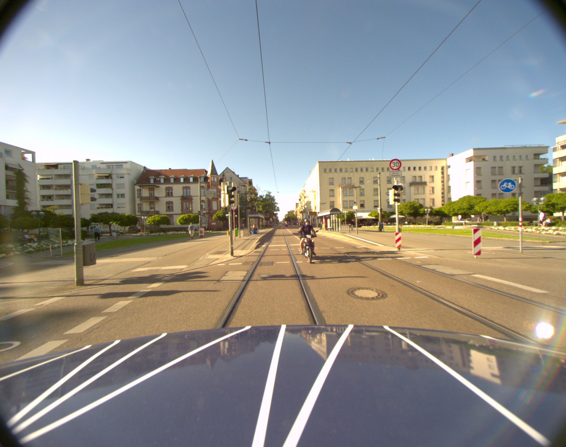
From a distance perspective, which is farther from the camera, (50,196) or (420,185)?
(50,196)

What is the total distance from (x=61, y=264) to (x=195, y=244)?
25.7ft

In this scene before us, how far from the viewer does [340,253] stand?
10.7 metres

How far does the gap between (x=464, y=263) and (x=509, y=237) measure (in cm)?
1254

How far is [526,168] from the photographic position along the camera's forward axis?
160 feet

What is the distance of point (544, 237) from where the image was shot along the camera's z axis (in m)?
14.4

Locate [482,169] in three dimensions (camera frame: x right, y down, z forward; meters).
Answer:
(48.52, -13.79, 48.65)

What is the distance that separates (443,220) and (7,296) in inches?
2601

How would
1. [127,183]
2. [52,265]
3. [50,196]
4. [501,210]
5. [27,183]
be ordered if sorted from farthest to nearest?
[50,196] → [127,183] → [27,183] → [501,210] → [52,265]

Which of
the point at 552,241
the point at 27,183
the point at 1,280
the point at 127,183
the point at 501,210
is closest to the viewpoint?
the point at 1,280

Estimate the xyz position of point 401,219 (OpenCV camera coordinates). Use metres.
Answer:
(33.01, -1.75, 55.97)

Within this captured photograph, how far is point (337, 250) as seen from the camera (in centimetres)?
1152

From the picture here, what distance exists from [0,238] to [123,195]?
35310mm

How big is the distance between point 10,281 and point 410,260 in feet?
48.2

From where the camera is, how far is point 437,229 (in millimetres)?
24951

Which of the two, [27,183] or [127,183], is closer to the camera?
[27,183]

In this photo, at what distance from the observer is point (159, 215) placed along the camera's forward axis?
4969 cm

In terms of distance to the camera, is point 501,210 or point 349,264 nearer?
point 349,264

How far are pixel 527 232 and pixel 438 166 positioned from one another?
161ft

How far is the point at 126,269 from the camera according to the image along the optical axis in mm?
8133

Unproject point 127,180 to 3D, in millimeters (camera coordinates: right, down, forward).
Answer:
(-43700, -12670, 55412)

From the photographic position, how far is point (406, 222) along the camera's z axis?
4805cm

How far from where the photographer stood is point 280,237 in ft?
73.9
